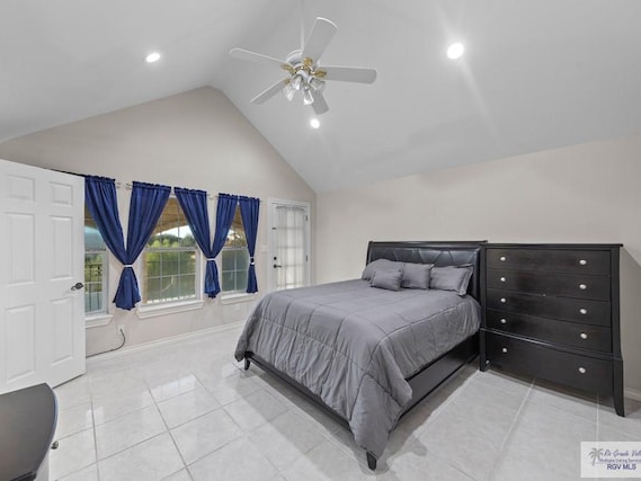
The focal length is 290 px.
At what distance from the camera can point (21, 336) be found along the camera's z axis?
7.82ft

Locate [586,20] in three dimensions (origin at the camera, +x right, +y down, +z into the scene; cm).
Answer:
(191, -159, 221)

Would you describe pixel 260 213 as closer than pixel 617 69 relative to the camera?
No

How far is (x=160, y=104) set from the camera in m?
3.66

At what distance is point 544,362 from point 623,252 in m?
1.24

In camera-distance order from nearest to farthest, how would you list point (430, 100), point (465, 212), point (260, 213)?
point (430, 100) → point (465, 212) → point (260, 213)

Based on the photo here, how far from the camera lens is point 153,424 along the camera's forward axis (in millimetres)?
2134

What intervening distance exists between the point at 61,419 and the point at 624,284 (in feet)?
16.1

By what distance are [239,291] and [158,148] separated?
2.40 meters

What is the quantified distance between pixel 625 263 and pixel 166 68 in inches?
189

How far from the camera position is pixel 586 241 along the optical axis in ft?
9.82

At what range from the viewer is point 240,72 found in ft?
12.2

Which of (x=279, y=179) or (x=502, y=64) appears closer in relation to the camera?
(x=502, y=64)

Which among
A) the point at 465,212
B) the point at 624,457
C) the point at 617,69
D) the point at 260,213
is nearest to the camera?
the point at 624,457

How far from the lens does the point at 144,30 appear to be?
215 centimetres

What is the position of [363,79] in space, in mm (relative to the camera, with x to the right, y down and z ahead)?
(325, -1257, 2278)

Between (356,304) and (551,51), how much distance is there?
2.61 metres

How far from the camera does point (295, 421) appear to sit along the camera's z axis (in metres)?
2.22

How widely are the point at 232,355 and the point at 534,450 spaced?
9.40ft

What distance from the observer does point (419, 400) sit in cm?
231

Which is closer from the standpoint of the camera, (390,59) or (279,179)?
(390,59)

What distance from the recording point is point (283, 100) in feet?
13.0

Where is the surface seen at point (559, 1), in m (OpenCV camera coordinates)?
(1.68, -1.69, 2.15)
